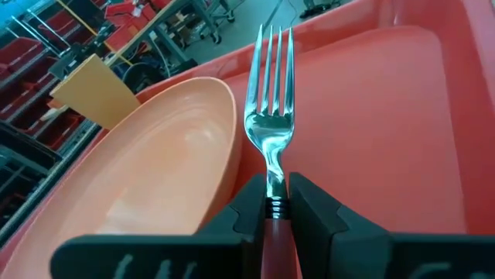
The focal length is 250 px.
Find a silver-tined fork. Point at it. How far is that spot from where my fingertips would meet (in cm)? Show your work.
Where the fingertips would meet: at (272, 183), depth ~ 10.9 cm
Silver-tined fork: at (268, 125), depth ~ 11.5 cm
Forward = object depth - fingertip depth = 11.5 - 10.9 = 0.6 cm
Right of the fingertips ~ -0.1 cm
Down from the fingertips ~ -2.6 cm
Distance = sqrt(forward**2 + right**2 + down**2) = sqrt(0.6**2 + (-0.1)**2 + (-2.6)**2) = 2.7 cm
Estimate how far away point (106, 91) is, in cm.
32.3
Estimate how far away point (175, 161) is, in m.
0.233
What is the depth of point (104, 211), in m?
0.246
